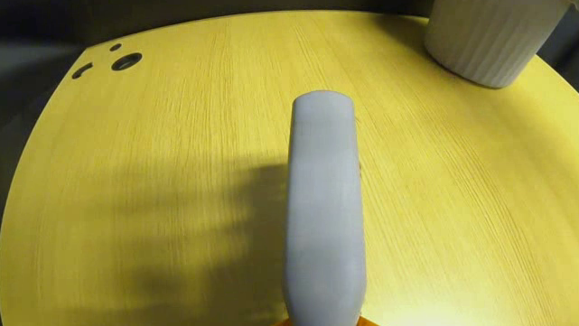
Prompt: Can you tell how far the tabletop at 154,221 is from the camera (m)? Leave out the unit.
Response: 0.227

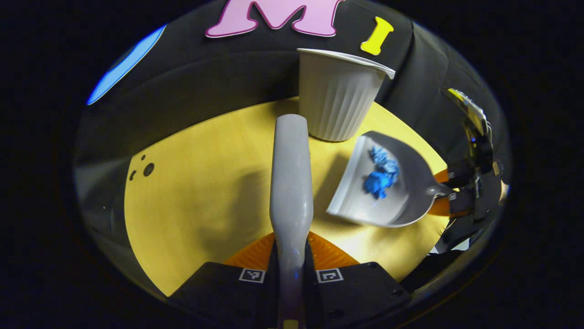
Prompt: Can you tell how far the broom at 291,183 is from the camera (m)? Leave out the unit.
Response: 0.115

